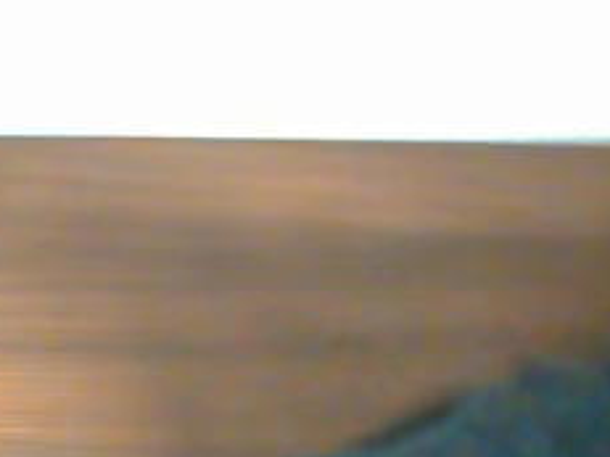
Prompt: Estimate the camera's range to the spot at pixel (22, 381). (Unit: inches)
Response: Close to 13.6 inches.

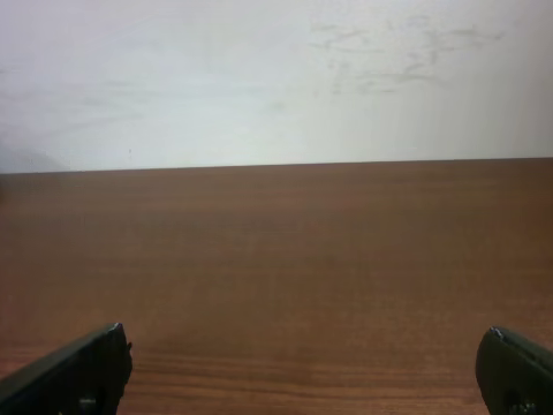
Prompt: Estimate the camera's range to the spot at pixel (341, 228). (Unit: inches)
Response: Close to 17.7 inches.

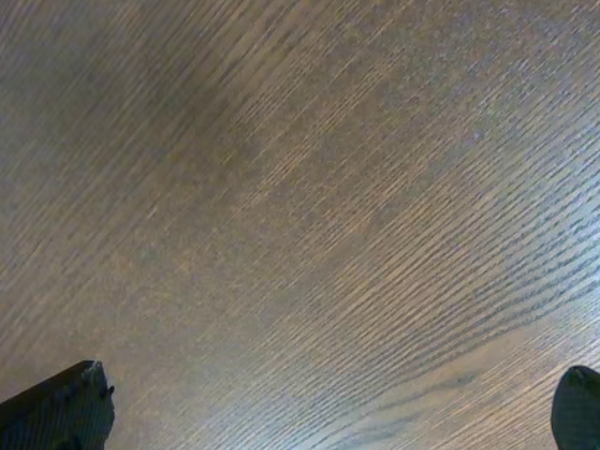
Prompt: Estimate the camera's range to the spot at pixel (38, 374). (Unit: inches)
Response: Close to 11.5 inches.

